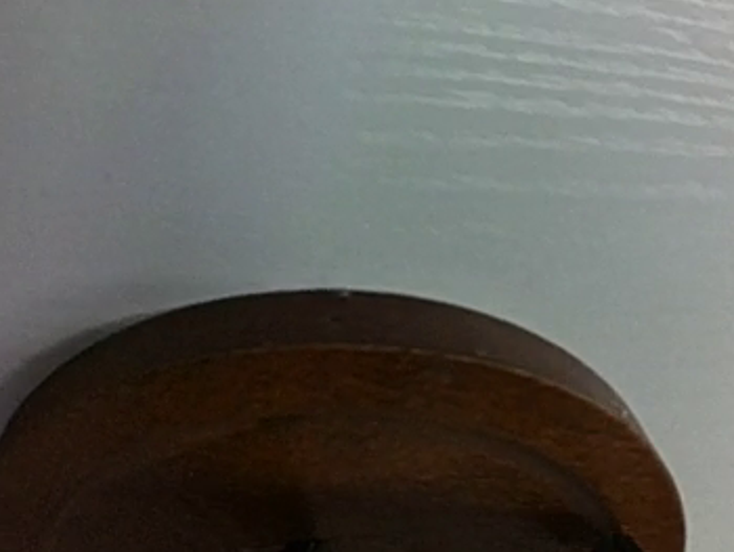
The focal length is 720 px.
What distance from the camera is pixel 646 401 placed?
94 mm

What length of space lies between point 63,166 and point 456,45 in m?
0.04

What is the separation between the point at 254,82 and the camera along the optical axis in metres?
0.07

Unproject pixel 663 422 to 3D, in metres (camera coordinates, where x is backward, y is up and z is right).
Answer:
(-0.097, -0.022, 0.043)

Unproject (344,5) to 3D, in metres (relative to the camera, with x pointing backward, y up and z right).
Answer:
(-0.065, 0.026, -0.003)

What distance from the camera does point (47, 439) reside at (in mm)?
79

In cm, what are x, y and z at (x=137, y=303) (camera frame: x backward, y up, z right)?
(-7.9, -0.3, -2.6)

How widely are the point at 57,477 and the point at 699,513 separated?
10.0 centimetres

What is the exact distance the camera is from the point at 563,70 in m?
0.07

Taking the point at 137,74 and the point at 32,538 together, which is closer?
the point at 137,74

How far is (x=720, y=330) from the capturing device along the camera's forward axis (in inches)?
3.54

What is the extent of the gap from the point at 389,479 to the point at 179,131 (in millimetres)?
46

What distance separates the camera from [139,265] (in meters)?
0.08

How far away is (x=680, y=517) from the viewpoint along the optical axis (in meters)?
0.09

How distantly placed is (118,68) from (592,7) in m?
0.05

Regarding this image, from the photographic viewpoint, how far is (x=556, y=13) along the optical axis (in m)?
0.07

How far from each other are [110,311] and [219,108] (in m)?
0.03

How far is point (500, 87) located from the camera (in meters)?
0.07

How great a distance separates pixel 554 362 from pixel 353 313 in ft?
0.08
